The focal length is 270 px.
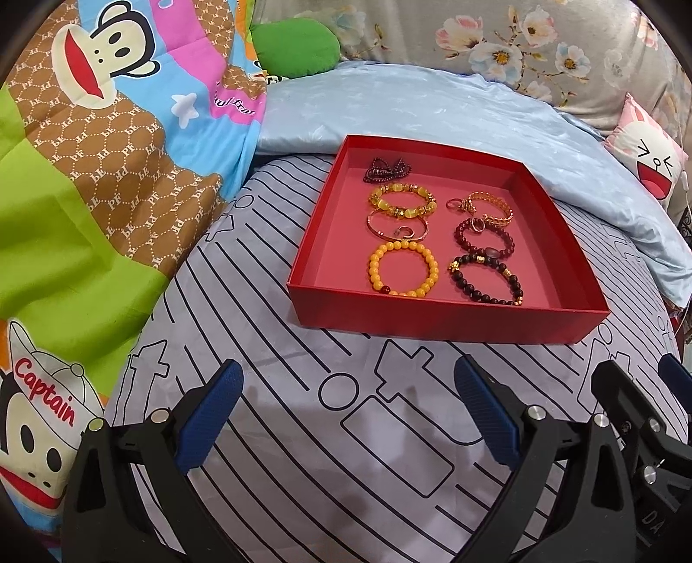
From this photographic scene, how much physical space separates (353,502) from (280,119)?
0.476 metres

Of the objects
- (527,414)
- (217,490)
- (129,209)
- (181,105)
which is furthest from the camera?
(181,105)

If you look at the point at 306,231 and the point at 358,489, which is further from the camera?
the point at 306,231

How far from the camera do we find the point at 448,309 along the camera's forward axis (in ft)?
0.475

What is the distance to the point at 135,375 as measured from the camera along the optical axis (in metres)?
0.156

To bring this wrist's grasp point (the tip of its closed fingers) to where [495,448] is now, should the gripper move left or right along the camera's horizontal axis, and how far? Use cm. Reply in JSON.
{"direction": "right", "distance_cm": 5.0}

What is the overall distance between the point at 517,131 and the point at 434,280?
0.459 m

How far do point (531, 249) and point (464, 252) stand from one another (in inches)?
3.48

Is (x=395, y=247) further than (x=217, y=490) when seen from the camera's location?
Yes

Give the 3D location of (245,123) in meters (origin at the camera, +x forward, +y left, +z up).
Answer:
(0.357, 0.164, 0.258)

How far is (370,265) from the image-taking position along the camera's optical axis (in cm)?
21.8

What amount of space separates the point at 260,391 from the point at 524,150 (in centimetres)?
50.1

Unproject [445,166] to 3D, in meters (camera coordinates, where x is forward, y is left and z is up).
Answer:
(0.304, -0.128, 0.148)

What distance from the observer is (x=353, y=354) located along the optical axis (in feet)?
0.580

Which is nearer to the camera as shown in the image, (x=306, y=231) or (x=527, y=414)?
(x=527, y=414)

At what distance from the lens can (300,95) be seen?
48.2 centimetres

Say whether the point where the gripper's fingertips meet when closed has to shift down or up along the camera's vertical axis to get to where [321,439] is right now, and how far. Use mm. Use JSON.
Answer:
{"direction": "down", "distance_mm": 62}

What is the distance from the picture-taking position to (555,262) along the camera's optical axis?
208 millimetres

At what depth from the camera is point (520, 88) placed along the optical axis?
689 mm

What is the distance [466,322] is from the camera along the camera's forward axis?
155 millimetres

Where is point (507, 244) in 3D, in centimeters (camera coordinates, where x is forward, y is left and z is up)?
(23.8, -16.8, 3.8)

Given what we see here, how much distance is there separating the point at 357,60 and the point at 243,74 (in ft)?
1.946

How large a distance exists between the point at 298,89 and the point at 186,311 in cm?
59.9

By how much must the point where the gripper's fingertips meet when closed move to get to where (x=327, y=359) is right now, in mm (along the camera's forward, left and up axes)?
(44, 13, -18)

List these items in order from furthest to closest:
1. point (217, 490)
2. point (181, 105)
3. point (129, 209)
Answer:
point (181, 105), point (129, 209), point (217, 490)

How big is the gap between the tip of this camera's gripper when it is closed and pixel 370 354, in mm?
51

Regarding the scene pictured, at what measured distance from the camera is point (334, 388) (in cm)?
16.2
